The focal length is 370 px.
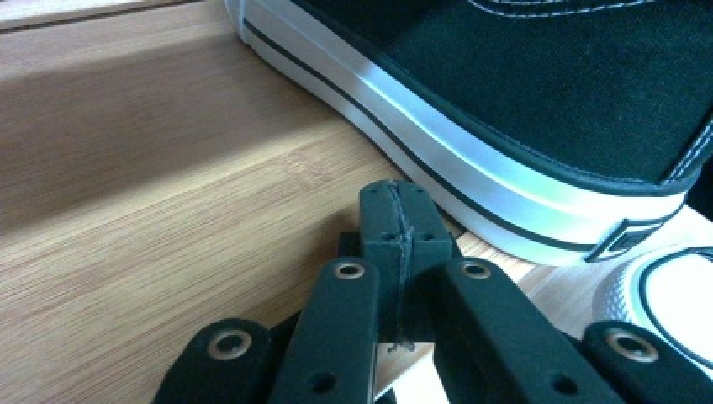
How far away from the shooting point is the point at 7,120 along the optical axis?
130 millimetres

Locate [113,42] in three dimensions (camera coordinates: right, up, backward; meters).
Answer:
(-0.112, 0.074, -0.167)

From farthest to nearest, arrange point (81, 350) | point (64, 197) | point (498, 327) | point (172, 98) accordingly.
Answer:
point (172, 98), point (64, 197), point (81, 350), point (498, 327)

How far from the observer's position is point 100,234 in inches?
4.15

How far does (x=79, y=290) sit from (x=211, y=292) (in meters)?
0.034

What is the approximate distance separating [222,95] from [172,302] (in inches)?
3.66

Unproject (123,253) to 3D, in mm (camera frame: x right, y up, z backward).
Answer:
(-67, -15, -105)

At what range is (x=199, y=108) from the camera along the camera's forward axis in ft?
0.482

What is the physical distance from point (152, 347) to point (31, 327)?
0.029 meters

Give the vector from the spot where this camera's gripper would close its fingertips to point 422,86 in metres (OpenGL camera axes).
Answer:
(0.015, 0.050, -0.020)

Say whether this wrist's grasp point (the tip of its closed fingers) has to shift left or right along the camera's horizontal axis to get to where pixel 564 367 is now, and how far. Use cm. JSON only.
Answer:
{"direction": "right", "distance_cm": 1.9}

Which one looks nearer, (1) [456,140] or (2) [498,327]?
(2) [498,327]

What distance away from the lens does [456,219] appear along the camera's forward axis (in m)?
0.144

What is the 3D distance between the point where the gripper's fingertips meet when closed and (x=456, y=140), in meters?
0.042

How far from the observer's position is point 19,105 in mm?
136

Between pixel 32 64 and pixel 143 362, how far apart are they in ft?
0.468

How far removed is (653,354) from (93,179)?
150 mm

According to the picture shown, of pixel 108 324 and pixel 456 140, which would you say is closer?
pixel 108 324

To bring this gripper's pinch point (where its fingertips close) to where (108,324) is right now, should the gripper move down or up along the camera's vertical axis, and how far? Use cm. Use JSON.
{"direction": "down", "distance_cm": 2.3}

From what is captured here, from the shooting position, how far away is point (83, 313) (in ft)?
0.306

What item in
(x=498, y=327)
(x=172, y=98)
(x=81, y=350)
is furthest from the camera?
(x=172, y=98)

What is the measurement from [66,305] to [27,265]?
0.018m

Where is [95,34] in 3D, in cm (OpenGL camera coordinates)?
(-12.2, 7.8, -16.9)

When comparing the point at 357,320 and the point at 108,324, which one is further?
the point at 108,324

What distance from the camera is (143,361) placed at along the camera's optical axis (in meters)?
0.088

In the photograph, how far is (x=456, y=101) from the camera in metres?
0.129

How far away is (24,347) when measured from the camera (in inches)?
3.36
